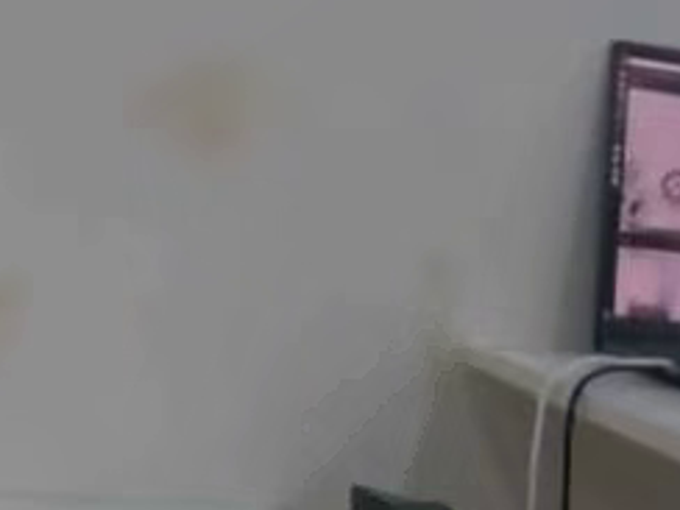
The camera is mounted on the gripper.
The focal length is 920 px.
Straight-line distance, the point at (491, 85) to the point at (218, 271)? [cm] approx 26.9 centimeters
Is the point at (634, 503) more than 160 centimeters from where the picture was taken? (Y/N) N
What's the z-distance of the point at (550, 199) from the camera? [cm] 82.0 centimeters from the camera.
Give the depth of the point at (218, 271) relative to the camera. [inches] It's about 28.2 inches away.
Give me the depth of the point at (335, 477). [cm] 76.8 centimeters or so.
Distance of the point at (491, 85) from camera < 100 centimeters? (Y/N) Y
